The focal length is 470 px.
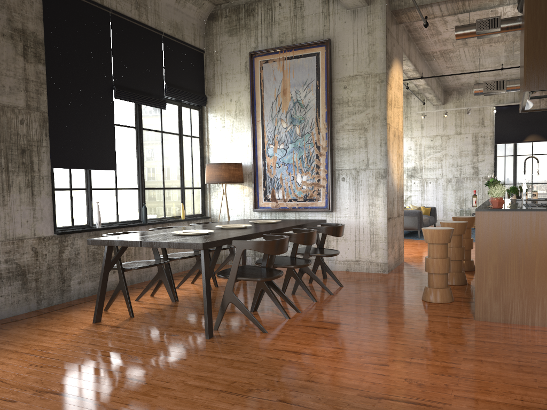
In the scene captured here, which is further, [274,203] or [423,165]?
[423,165]

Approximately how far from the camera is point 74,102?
682cm

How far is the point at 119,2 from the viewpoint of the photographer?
758 centimetres

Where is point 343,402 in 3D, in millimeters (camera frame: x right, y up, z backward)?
(494, -1295, -3358)

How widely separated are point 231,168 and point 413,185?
11886mm

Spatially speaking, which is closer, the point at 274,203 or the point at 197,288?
the point at 197,288

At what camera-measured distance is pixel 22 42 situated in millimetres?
6057

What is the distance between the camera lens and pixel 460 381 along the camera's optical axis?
368cm

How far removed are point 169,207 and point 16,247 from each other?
322 centimetres

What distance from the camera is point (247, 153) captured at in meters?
9.47

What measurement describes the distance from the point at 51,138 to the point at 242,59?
432 cm

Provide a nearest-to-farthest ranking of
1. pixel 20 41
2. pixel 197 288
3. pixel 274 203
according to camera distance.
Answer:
pixel 20 41
pixel 197 288
pixel 274 203

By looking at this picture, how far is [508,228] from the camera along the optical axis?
5140mm

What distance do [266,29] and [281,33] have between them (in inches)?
12.7

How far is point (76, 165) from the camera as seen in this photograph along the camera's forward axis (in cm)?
687

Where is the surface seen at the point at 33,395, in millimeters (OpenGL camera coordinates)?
(-1820, -1332, -3588)

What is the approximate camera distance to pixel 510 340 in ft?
15.2

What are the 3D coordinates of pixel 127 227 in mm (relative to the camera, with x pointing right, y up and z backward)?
(-2398, -122, -7771)

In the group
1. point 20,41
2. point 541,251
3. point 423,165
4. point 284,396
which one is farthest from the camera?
point 423,165

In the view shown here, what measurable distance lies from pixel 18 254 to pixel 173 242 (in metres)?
2.47

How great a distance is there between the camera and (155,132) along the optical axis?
8519 millimetres

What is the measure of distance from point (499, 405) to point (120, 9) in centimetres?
752
